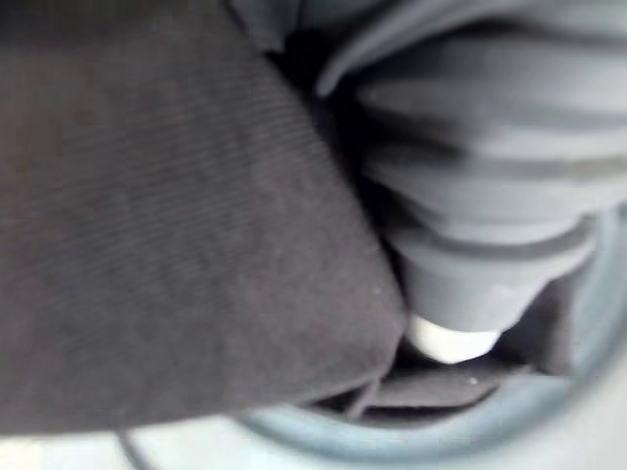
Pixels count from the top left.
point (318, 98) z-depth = 0.063 m
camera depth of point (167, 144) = 0.059 m
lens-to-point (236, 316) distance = 0.058 m
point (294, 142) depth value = 0.063 m
